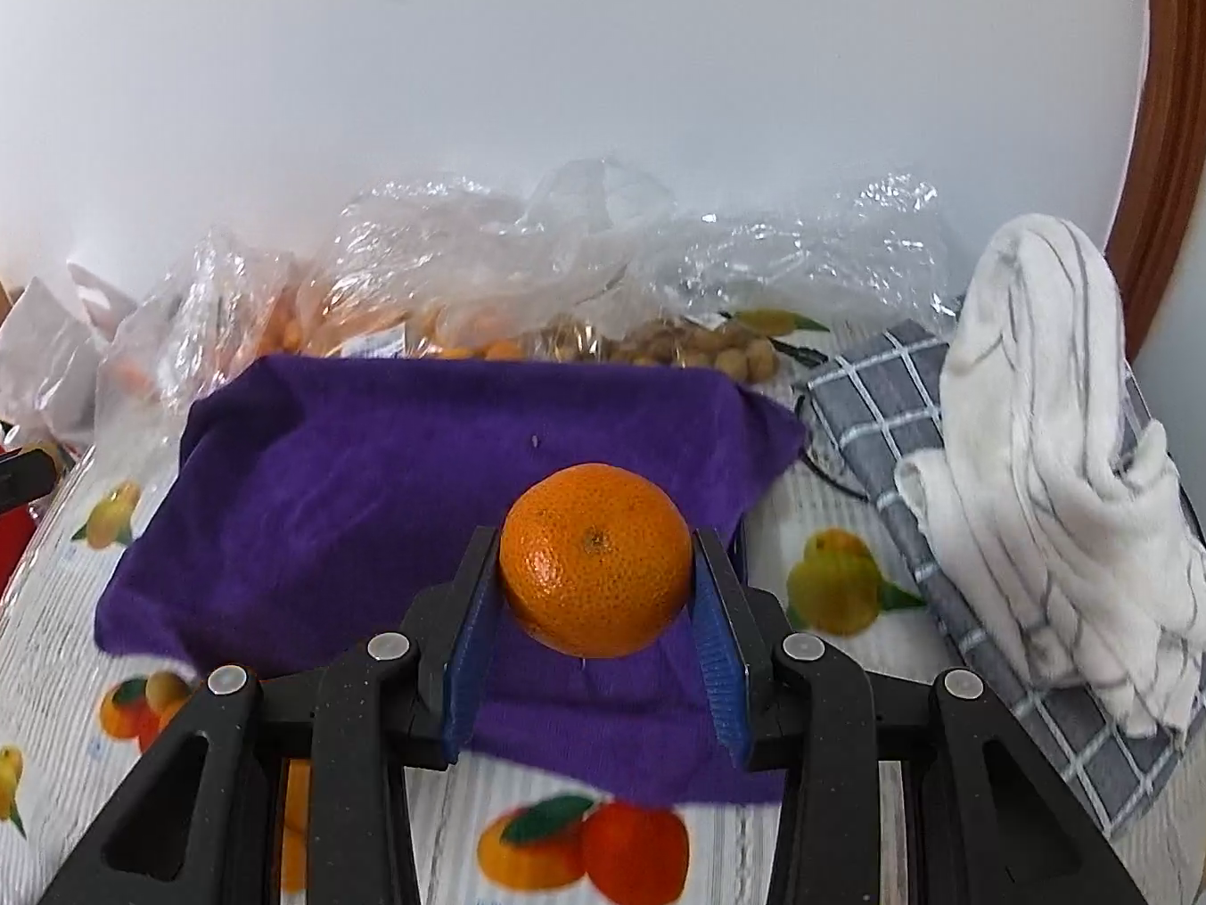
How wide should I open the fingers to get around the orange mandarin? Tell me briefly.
Probably around 3.8 cm.
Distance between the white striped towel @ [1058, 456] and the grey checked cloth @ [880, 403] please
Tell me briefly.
11.5 cm or so.
